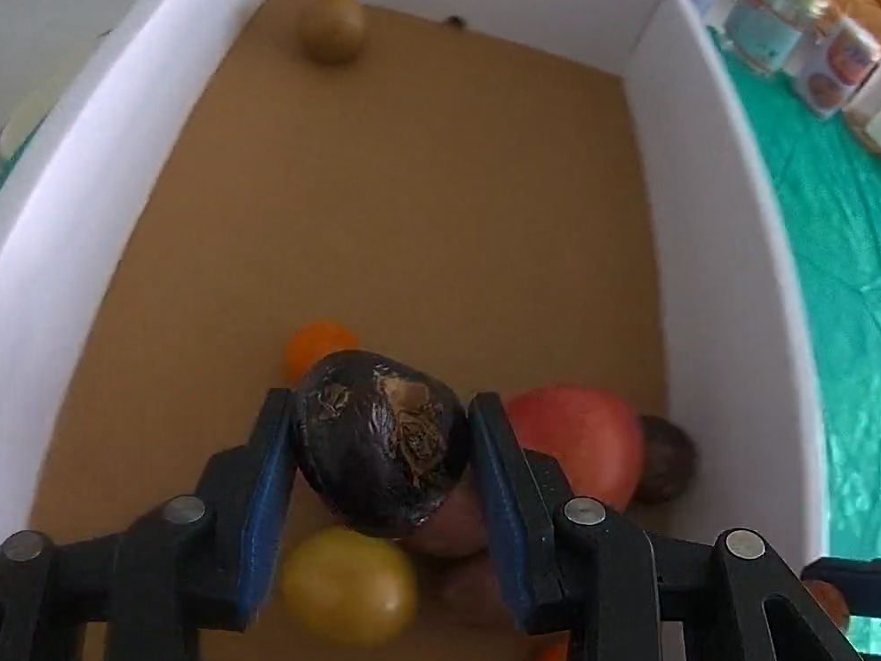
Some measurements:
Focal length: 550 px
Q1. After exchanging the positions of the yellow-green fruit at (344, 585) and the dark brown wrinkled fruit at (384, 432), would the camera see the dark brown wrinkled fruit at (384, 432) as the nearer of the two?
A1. no

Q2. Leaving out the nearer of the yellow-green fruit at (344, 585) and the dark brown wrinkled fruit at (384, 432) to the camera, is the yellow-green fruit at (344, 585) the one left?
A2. yes

